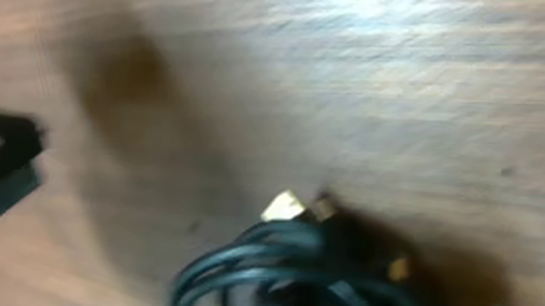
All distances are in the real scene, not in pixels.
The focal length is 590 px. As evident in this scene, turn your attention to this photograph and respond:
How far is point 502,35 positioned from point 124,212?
21.2 centimetres

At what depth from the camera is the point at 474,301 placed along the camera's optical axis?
183 mm

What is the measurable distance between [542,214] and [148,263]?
20.3cm

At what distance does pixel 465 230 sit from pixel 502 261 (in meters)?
0.015

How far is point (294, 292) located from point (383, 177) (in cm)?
5.0

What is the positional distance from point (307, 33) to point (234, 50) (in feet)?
0.123

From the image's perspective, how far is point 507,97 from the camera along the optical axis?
16.5 centimetres

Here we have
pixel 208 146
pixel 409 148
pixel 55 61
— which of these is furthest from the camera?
pixel 55 61

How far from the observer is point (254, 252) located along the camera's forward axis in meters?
0.195

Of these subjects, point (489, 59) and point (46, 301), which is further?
point (46, 301)

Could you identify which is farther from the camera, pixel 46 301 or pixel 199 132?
pixel 46 301

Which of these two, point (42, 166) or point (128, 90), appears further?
point (42, 166)

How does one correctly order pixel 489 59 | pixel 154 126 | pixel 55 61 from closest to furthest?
pixel 489 59
pixel 154 126
pixel 55 61

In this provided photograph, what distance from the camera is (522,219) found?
168 mm

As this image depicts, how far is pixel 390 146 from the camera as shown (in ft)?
0.643

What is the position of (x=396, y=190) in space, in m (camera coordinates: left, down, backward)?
(-0.042, 0.013, -0.197)

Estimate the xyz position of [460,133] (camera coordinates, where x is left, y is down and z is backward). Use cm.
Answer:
(-5.8, -0.6, -17.8)

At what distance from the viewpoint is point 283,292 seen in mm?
186

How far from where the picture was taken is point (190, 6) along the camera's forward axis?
251 mm

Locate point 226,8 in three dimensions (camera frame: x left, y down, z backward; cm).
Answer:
(1.6, -5.5, -23.7)

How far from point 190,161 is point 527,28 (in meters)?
0.158

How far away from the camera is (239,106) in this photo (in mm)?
242

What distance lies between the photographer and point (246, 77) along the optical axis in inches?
9.31
